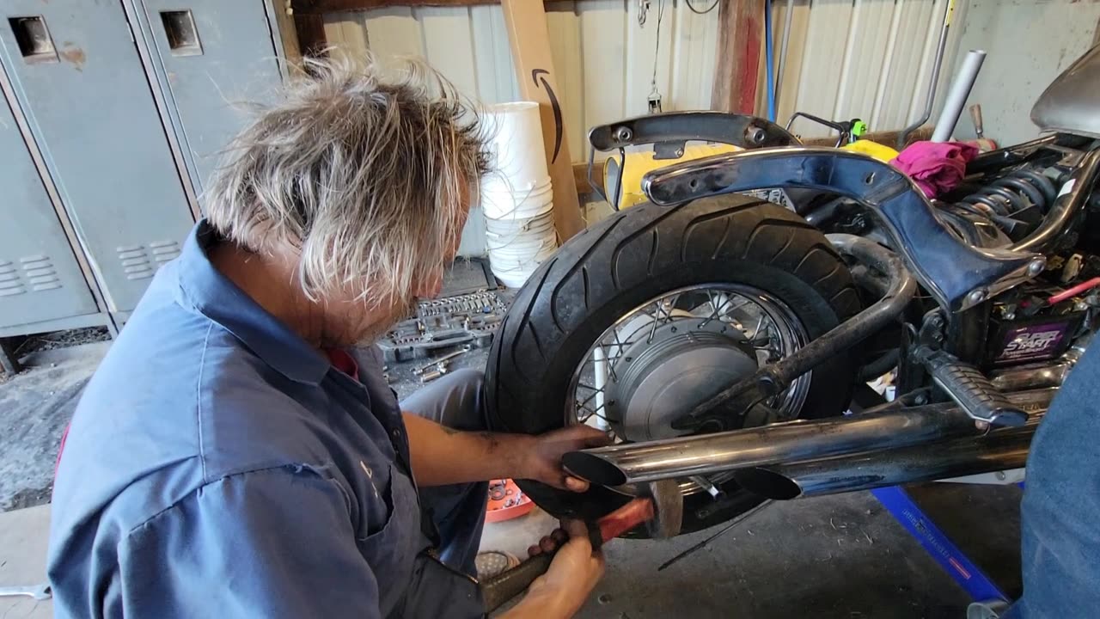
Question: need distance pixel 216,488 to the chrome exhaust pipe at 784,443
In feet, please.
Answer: 2.2 feet.

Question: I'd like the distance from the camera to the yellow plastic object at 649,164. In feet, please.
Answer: 6.3 feet.

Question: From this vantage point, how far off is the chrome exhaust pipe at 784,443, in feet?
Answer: 3.1 feet.

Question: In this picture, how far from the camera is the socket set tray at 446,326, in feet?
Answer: 6.3 feet.

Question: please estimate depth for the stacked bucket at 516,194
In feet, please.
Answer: 6.5 feet.

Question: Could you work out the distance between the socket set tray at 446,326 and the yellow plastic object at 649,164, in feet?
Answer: 2.3 feet.

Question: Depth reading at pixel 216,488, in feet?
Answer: 2.1 feet.

